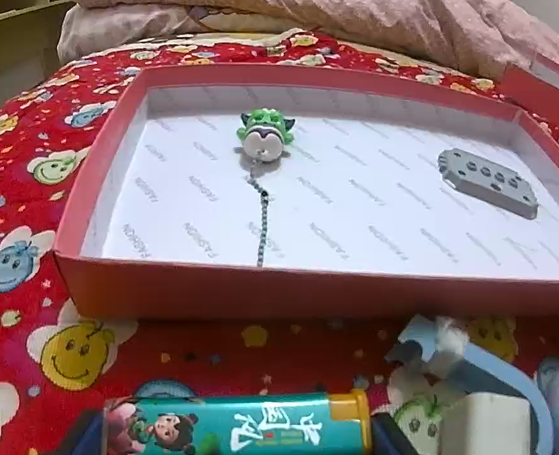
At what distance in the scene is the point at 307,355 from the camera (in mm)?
128

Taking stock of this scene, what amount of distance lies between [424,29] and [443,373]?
736 mm

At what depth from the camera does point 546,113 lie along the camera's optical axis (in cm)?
41.5

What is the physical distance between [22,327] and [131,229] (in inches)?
2.42

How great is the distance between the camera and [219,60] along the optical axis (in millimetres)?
386

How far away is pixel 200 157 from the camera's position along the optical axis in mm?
204

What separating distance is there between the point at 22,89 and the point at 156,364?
2050 mm

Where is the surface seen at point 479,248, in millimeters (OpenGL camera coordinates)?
(98, -6, -175)

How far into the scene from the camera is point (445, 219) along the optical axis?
188 mm

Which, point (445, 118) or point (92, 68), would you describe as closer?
point (445, 118)

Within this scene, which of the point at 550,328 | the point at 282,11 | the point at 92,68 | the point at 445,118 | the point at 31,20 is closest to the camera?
the point at 550,328

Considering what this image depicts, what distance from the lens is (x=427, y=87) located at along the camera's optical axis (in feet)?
0.83

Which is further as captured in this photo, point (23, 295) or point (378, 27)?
point (378, 27)

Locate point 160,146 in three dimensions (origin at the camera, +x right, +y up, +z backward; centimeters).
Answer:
(-6.5, 4.8, -21.3)

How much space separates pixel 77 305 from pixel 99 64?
1.326 ft

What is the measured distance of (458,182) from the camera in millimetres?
209

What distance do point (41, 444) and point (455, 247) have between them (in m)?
0.19

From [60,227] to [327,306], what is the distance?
0.09 m

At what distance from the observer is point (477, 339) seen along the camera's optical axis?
0.456ft

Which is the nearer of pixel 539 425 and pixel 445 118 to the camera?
pixel 539 425

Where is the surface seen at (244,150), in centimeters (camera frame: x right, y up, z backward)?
(-1.7, 4.0, -20.0)

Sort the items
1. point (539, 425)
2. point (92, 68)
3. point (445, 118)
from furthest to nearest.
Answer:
point (92, 68)
point (445, 118)
point (539, 425)

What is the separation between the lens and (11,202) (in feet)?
0.56
